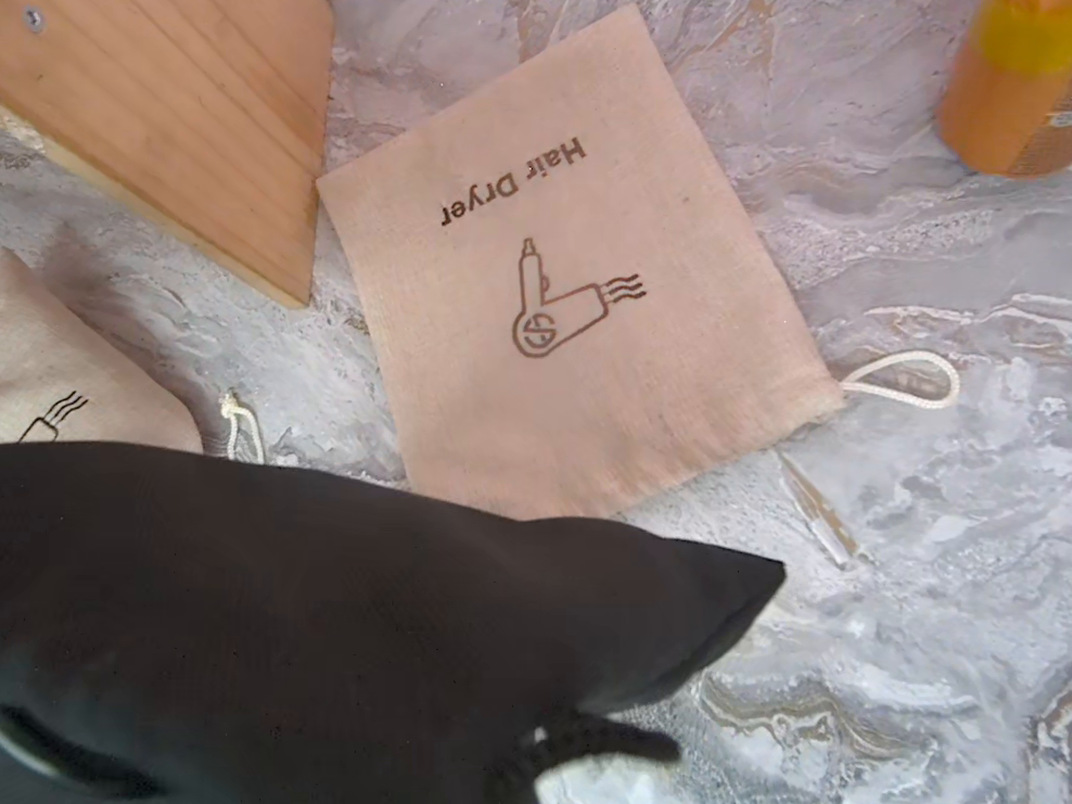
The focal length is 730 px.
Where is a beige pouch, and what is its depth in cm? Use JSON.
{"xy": [595, 346], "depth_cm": 37.9}
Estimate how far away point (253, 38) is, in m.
0.41
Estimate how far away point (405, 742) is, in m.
0.08
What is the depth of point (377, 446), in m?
0.41
